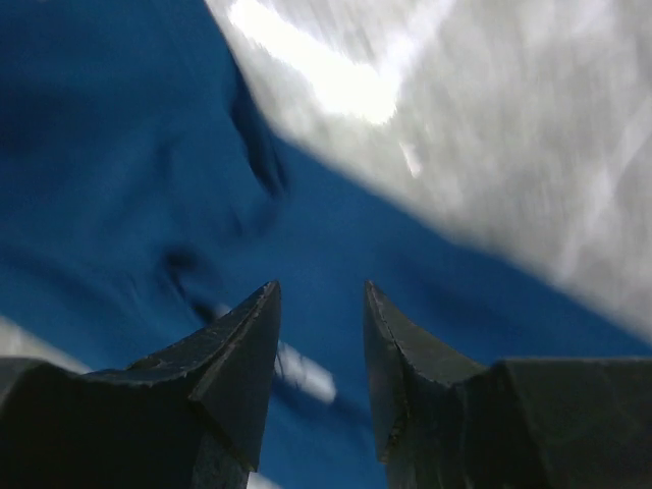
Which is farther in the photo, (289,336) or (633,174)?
(289,336)

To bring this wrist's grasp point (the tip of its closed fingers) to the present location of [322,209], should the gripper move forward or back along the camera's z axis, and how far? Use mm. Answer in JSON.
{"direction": "forward", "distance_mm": 52}

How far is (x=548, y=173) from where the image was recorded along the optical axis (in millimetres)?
188

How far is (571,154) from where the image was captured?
0.184 m

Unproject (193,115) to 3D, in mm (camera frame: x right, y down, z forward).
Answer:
(-72, -65, 203)

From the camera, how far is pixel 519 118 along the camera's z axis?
185 millimetres

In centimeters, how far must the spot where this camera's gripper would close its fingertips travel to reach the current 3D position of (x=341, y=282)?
6.2

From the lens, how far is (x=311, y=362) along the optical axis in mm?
229

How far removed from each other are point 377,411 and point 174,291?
0.535 feet

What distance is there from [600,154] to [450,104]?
7.2 cm

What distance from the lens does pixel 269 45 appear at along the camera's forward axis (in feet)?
0.647

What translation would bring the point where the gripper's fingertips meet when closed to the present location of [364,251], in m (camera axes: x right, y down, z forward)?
(0.021, -0.014, 0.055)

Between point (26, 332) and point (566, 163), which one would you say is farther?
point (26, 332)

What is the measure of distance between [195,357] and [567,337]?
19.2 centimetres

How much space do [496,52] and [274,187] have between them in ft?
0.397

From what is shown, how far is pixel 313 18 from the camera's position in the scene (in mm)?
191

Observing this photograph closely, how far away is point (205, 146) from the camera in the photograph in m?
0.203

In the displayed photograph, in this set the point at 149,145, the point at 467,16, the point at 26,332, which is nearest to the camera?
the point at 467,16

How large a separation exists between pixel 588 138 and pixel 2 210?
30.6 centimetres

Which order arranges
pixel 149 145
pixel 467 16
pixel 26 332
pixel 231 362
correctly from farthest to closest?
pixel 26 332
pixel 149 145
pixel 467 16
pixel 231 362

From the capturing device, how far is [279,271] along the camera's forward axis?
8.34 inches

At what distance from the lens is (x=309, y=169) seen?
0.199m

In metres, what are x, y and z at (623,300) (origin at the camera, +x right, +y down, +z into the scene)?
(0.143, 0.028, 0.195)

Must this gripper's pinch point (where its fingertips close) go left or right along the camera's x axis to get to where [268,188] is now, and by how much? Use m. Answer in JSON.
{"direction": "left", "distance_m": 0.028}

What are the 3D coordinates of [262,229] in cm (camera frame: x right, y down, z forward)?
(-3.7, -0.6, 20.6)

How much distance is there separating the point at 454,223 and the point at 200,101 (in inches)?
5.61

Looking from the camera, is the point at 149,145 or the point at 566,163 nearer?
the point at 566,163
